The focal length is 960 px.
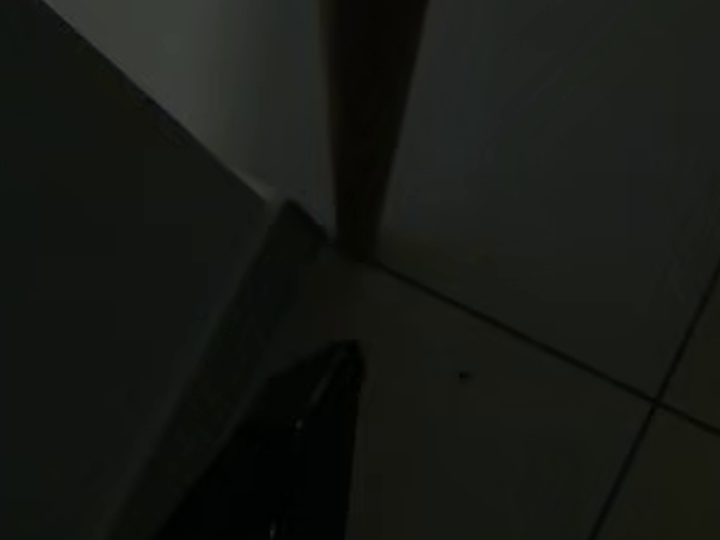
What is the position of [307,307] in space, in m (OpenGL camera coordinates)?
(-0.037, -0.028, -0.730)

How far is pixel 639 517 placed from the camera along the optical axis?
0.65m

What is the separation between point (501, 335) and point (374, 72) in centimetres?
30.0

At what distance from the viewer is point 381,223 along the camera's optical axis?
73.0 cm

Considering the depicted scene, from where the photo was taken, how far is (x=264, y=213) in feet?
2.11

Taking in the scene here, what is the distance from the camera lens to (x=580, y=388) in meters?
0.68

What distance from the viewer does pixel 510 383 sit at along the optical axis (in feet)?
2.25

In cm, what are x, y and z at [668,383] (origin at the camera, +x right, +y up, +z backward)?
(22.0, -8.1, -66.1)

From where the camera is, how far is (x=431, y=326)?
0.71 m

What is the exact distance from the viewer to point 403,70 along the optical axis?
0.47m

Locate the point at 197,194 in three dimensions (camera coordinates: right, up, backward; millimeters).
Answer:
(-90, 42, -557)

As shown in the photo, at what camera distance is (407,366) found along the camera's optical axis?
2.314ft

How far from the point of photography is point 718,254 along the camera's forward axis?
0.67 m
